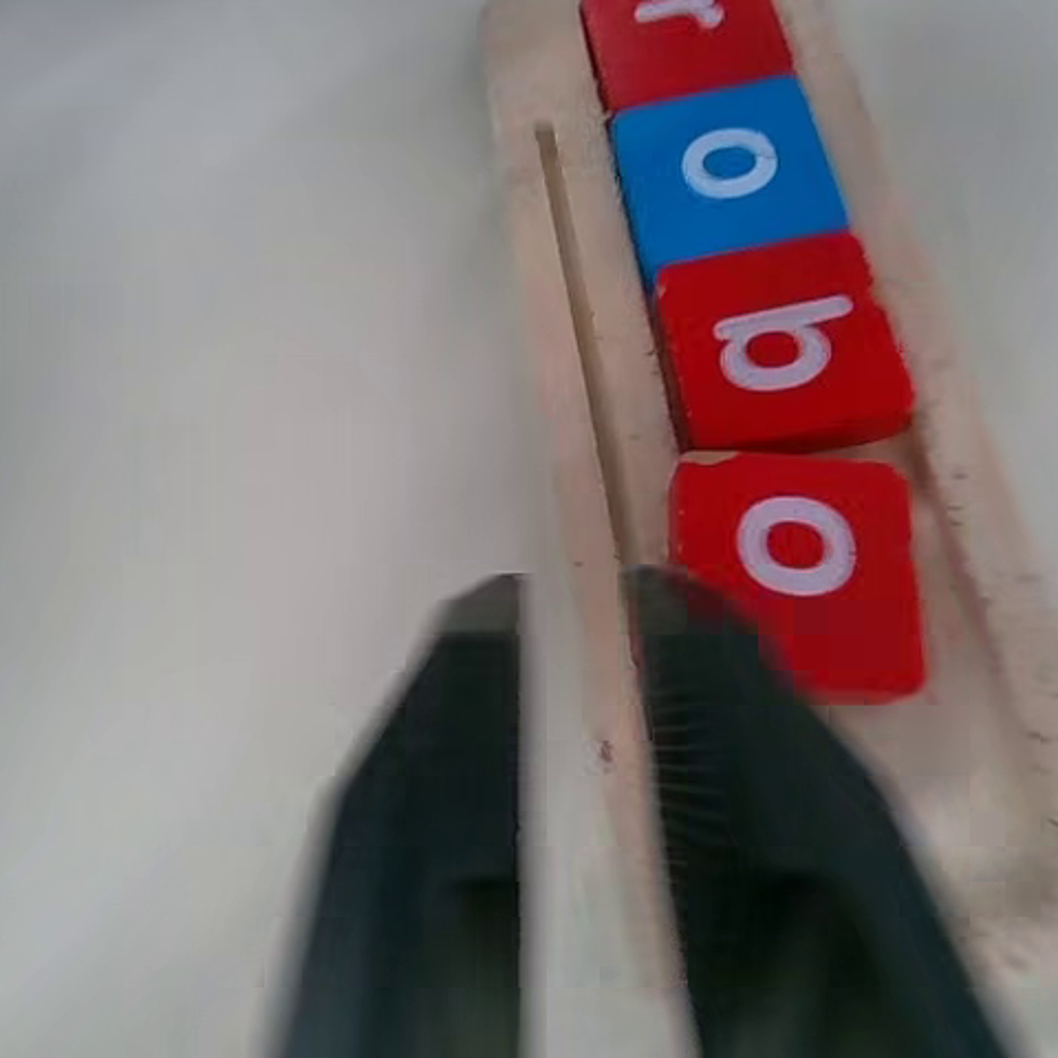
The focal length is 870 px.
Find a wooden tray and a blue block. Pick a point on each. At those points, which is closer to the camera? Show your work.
Wooden tray: at (995, 770), depth ≈ 11.2 cm
Blue block: at (726, 170), depth ≈ 14.2 cm
Comparison: 11.2 < 14.2
Answer: wooden tray
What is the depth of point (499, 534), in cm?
13.8
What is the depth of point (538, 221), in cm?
15.4
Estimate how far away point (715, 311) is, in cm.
13.2
